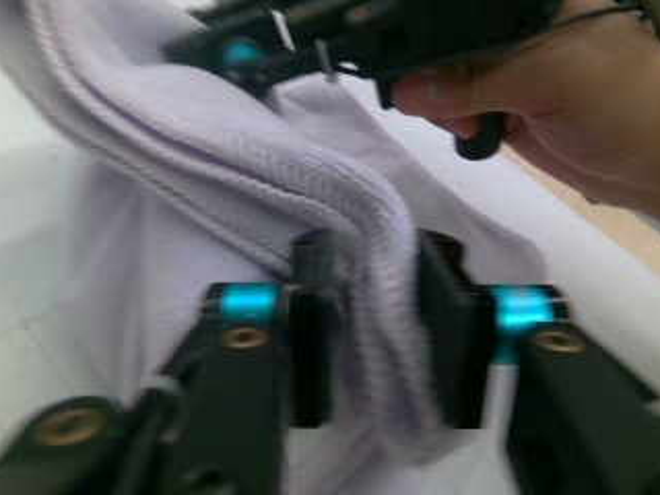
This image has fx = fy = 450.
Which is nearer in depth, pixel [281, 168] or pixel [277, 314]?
pixel [277, 314]

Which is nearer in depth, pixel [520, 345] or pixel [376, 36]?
pixel [520, 345]

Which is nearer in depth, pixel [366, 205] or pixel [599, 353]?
pixel [599, 353]

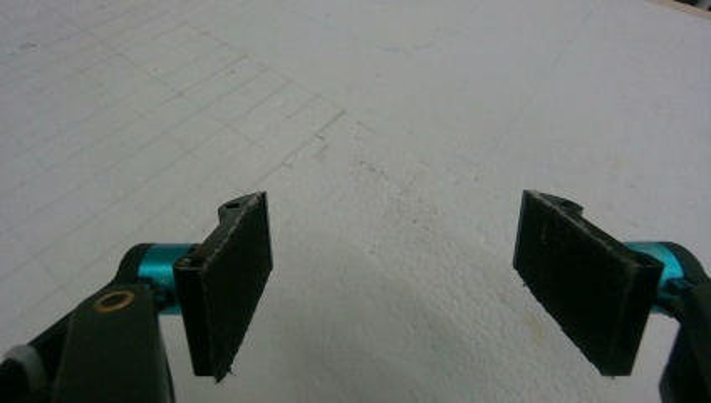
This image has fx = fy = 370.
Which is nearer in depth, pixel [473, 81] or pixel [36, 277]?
pixel [36, 277]

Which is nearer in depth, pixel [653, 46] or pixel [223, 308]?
pixel [223, 308]

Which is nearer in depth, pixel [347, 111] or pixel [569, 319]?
pixel [569, 319]

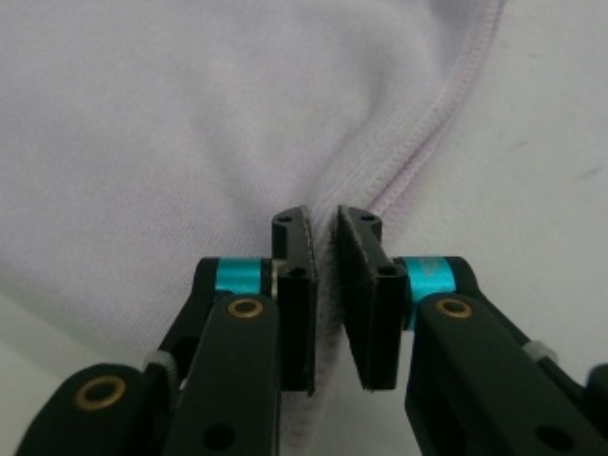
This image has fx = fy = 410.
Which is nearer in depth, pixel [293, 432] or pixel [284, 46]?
pixel [293, 432]

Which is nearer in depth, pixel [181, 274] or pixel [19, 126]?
pixel [181, 274]

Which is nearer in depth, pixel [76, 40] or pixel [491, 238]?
pixel [491, 238]

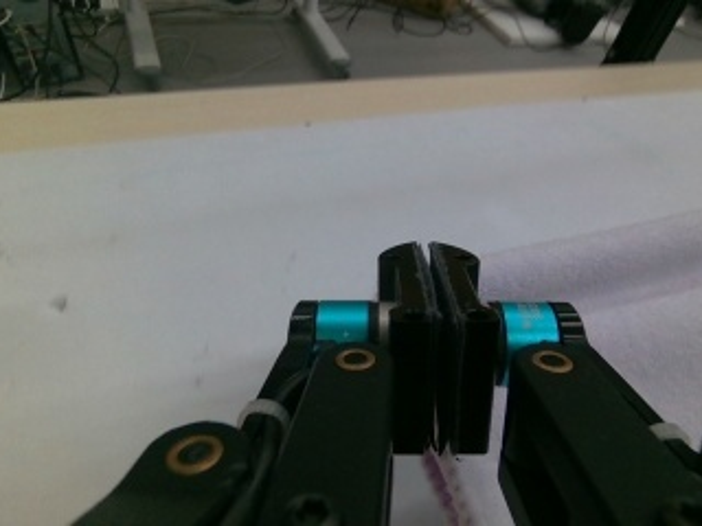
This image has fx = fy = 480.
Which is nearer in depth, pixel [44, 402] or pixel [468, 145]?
pixel [44, 402]

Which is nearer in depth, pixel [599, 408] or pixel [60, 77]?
pixel [599, 408]

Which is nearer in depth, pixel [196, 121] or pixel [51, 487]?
pixel [51, 487]

